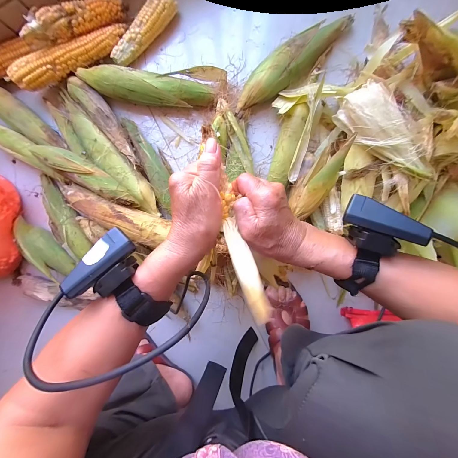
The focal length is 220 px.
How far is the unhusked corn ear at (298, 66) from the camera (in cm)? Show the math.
Edge pixels: (239, 97), (353, 20)
Real size ~ 25.0 cm
Apparent size = sqrt((353 - 239)**2 + (97 - 20)**2) = 138 px
Distance from the camera = focal length * real size / apparent size = 220 * 25.0 / 138 = 39.9 cm
